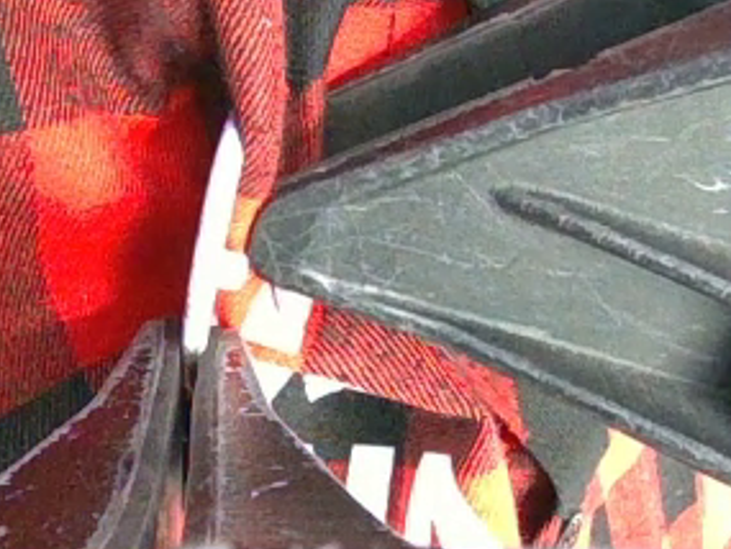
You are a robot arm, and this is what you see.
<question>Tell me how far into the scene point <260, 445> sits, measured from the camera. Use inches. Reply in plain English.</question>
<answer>That's 3.8 inches.</answer>
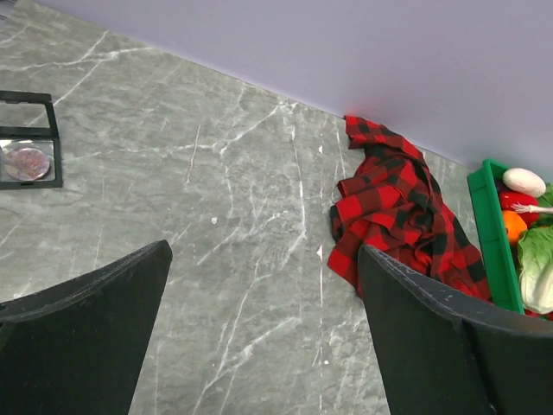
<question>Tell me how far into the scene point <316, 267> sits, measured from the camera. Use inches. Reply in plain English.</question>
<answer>That's 20.8 inches.</answer>
